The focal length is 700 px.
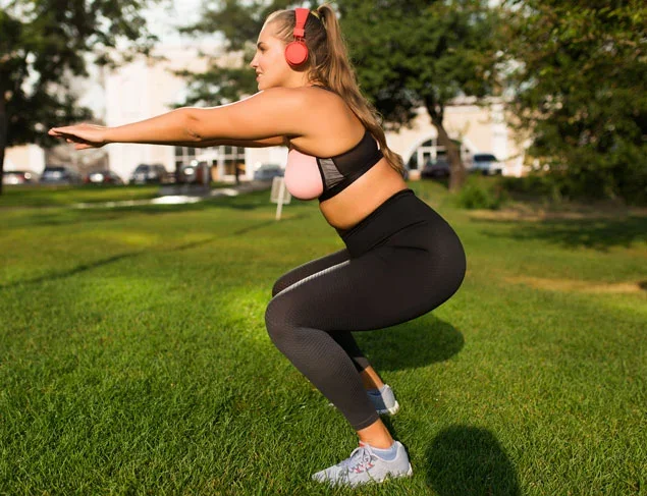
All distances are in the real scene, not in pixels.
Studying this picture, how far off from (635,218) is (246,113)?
21.2m

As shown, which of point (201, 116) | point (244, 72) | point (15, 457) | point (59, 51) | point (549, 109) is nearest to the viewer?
point (201, 116)

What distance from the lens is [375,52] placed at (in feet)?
90.1

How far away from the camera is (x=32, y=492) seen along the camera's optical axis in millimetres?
2695

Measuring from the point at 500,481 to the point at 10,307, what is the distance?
16.2 feet

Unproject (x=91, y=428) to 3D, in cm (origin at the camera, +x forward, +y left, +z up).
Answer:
(331, 109, -85)

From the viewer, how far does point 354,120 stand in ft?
8.59

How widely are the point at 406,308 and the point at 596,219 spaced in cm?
2019

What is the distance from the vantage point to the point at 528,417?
3.62 metres

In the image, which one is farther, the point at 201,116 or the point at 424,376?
the point at 424,376

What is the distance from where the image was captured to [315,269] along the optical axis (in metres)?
3.20

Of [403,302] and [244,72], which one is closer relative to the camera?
[403,302]

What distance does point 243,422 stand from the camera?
11.3 ft

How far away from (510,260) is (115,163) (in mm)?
64117

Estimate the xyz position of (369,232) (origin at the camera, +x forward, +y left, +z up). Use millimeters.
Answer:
(2715, -177, 59)

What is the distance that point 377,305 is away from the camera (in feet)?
8.72

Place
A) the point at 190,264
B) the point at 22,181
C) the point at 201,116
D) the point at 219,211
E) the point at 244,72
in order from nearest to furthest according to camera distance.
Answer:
the point at 201,116
the point at 190,264
the point at 219,211
the point at 244,72
the point at 22,181

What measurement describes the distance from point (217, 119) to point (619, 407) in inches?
107

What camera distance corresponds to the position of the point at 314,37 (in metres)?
2.69

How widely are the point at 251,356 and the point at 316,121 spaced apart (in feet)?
8.00

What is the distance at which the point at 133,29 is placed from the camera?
2866 centimetres

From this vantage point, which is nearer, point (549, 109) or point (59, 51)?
point (549, 109)

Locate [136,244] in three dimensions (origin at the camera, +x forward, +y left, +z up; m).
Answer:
(12.31, 3.28, 0.05)
